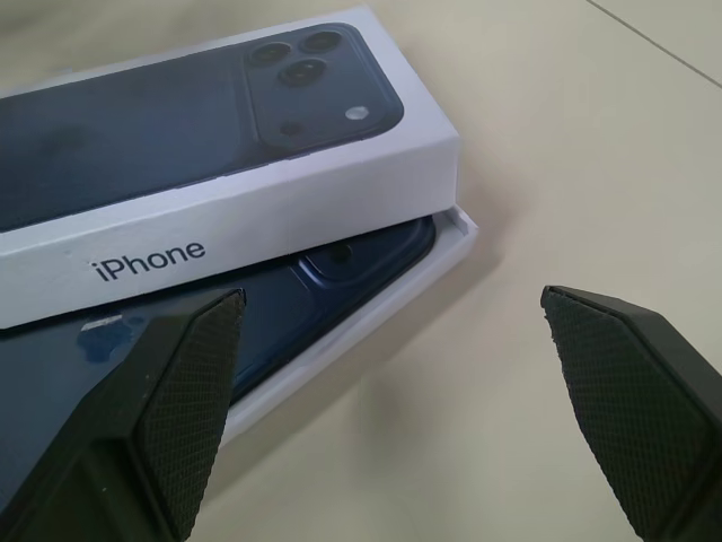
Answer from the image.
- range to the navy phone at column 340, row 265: 142 mm
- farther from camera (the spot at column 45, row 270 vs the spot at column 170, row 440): The spot at column 45, row 270
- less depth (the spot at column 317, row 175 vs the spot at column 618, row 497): The spot at column 618, row 497
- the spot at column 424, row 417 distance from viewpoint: 132 mm
